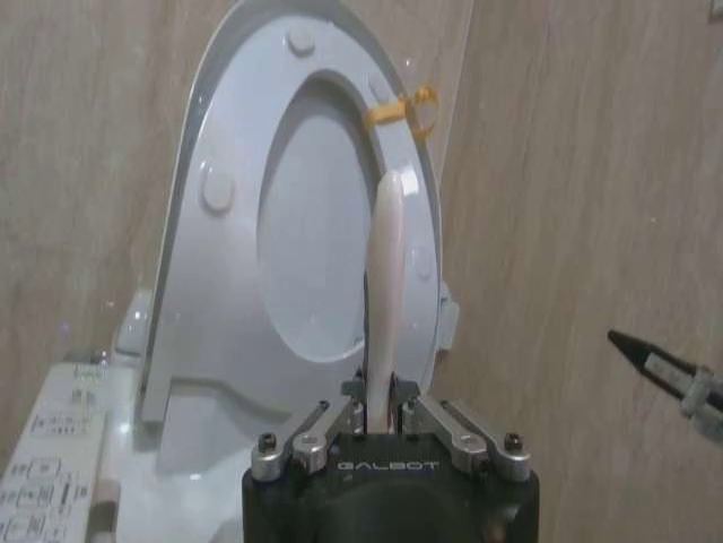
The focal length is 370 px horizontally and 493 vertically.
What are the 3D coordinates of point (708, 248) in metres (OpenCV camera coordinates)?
(0.526, -0.033, 0.549)

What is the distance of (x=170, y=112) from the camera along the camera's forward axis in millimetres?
655

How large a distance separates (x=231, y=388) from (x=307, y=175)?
255 mm

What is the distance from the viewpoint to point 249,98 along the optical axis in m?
0.45

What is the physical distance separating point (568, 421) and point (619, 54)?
1.767 ft

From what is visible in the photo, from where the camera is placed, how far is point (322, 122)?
0.55m

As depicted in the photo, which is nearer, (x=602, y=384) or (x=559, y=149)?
(x=602, y=384)

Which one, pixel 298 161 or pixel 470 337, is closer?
pixel 298 161

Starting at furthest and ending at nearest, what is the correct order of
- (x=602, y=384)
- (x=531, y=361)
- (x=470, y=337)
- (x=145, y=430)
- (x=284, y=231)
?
1. (x=470, y=337)
2. (x=531, y=361)
3. (x=602, y=384)
4. (x=284, y=231)
5. (x=145, y=430)

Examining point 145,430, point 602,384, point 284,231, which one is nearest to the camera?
point 145,430

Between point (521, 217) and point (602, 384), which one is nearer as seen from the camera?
point (602, 384)

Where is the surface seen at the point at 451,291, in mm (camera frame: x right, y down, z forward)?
(235, 28, 977)

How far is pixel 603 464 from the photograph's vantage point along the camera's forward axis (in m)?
0.62

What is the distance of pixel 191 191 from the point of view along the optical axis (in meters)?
0.39

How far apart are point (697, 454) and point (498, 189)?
535mm

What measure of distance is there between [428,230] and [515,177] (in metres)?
0.41

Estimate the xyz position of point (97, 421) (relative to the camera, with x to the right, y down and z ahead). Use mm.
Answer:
(-249, 101, 343)

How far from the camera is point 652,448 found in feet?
1.87

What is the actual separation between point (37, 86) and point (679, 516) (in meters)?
1.07

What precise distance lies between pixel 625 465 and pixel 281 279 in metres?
0.60

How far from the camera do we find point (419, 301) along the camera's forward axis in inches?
20.37

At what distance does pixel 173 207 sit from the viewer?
1.239 feet

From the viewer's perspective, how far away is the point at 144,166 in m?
0.64
